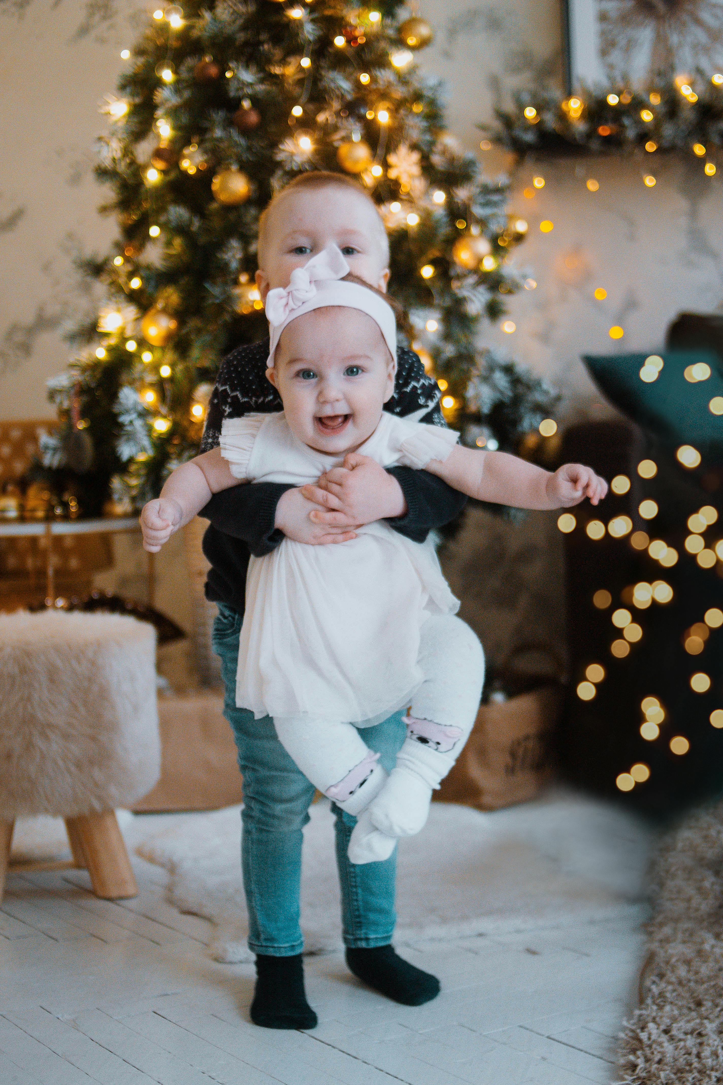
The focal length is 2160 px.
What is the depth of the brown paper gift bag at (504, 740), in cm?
341.7
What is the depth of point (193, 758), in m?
3.425
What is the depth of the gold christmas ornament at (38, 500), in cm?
363.1
